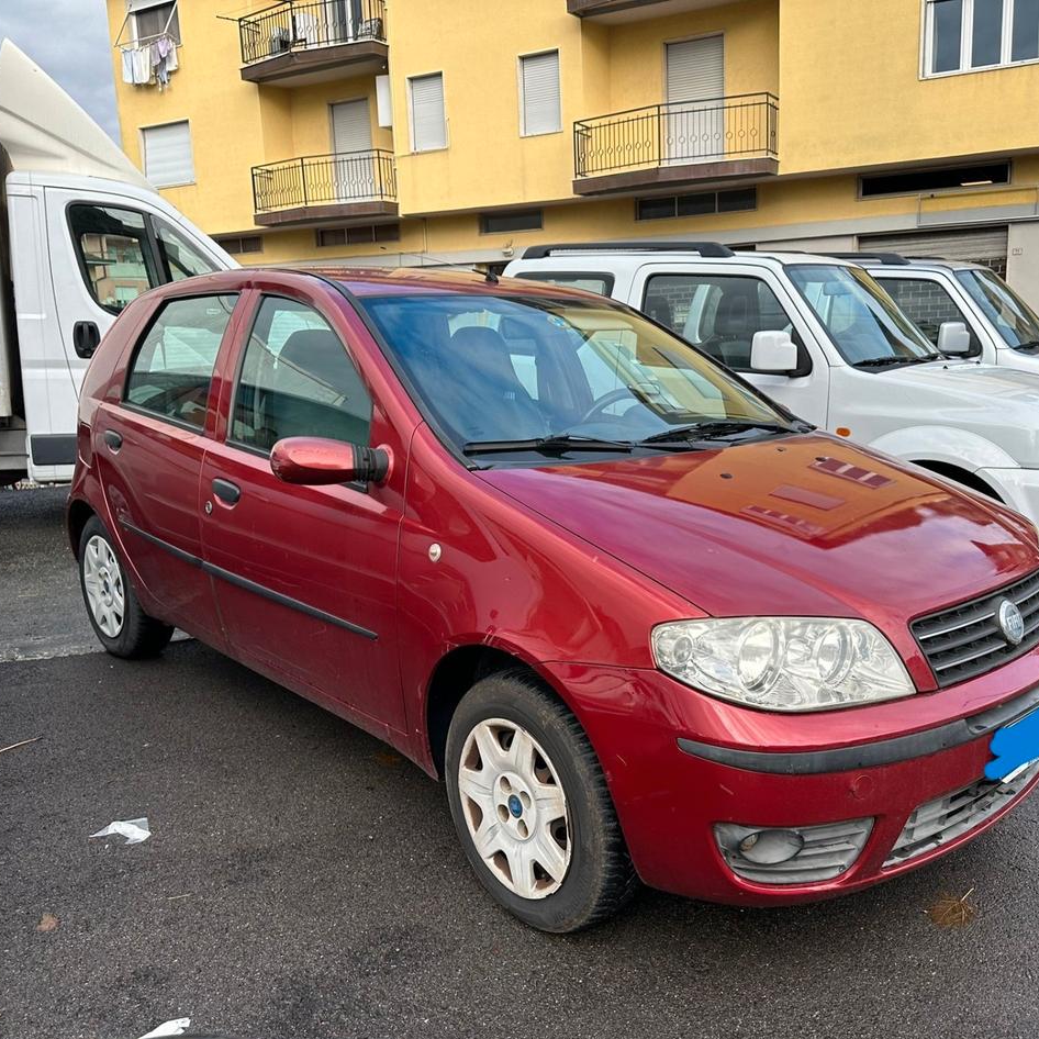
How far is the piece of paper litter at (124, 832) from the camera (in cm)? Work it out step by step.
Edge pixels: (89, 838), (150, 831)
Actual span ≈ 19.5 cm
Apparent span = sqrt((150 - 89)^2 + (838 - 831)^2) = 61 px
Focal length ≈ 1050 px
Depth = focal length * actual span / apparent span = 1050 * 19.5 / 61 = 335.7 cm
